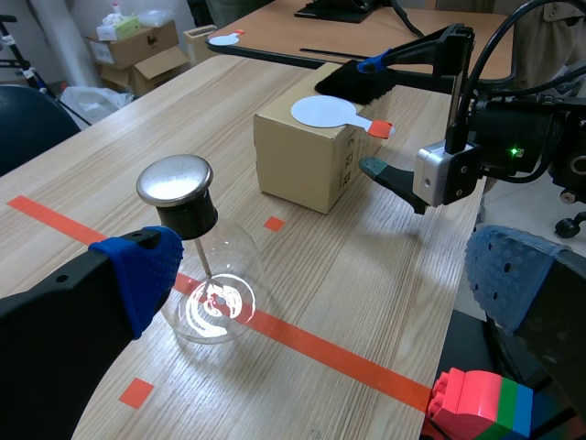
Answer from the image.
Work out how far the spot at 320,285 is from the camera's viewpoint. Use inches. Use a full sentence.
From the viewpoint of this photo, the spot at 320,285 is 14.0 in away.
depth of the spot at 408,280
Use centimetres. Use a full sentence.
From the lens, the spot at 408,280 is about 35.8 cm away.
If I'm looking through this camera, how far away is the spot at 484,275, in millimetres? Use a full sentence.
The camera is separated from the spot at 484,275 by 99 mm.
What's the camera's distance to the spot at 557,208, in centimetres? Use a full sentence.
Measured from the camera, the spot at 557,208 is 150.2 cm away.
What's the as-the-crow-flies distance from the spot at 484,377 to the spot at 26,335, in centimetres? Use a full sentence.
The estimated distance from the spot at 26,335 to the spot at 484,377 is 26.3 cm.
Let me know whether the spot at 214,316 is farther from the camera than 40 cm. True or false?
False.
